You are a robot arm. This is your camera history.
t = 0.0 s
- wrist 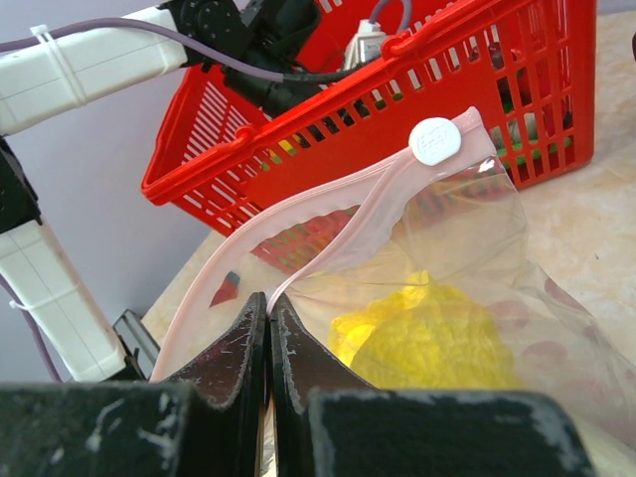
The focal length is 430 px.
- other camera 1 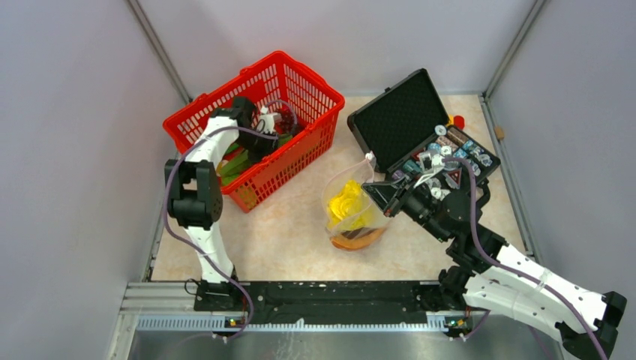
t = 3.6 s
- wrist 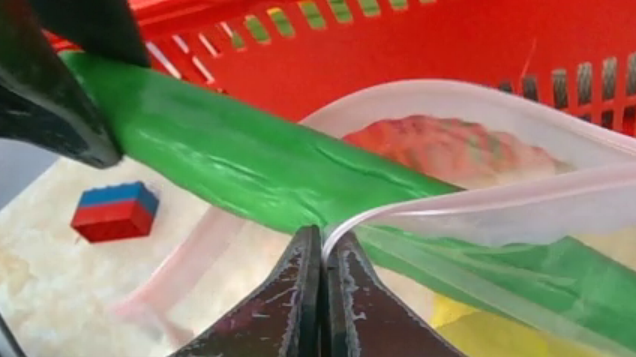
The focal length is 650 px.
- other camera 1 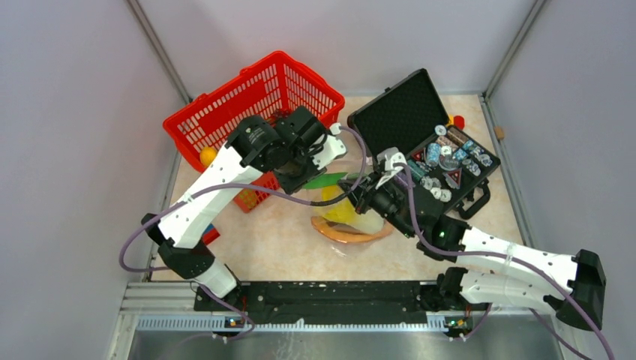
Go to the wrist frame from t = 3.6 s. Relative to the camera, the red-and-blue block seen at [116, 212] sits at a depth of fifty-six centimetres.
